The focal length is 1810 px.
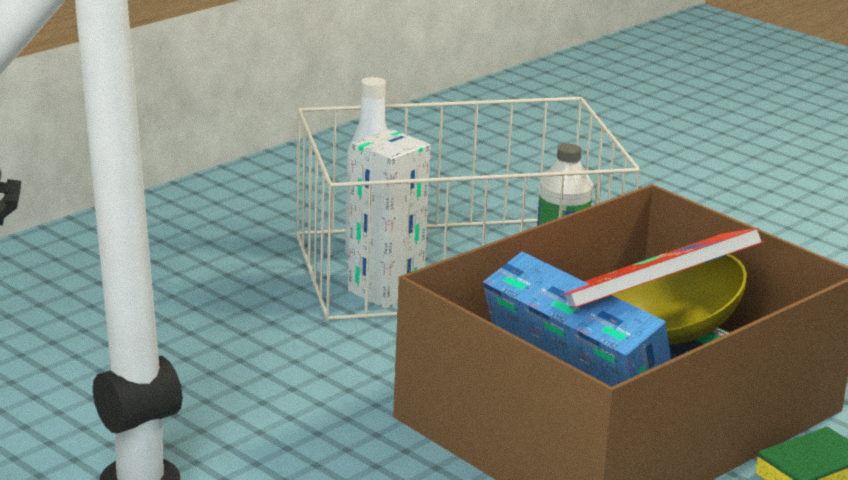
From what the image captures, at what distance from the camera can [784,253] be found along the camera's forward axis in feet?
6.591

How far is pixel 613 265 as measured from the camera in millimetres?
2132

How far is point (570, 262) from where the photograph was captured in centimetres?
207.4

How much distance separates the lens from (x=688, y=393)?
1.783 m

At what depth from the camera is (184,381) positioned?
2012 millimetres

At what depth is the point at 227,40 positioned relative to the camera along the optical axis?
2.501 metres

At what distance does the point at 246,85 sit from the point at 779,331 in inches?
38.55

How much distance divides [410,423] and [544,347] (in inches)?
6.54

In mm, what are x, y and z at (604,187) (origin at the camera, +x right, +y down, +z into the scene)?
(254, -74, 2550)

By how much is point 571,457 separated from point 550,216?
0.565 meters

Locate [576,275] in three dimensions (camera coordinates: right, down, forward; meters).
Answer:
(0.176, 0.041, 2.090)

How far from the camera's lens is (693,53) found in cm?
308.4

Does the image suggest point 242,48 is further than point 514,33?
No

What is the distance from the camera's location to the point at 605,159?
2.643 metres

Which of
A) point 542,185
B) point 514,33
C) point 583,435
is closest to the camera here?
point 583,435

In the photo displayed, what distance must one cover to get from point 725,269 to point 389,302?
16.48 inches

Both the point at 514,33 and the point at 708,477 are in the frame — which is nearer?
the point at 708,477
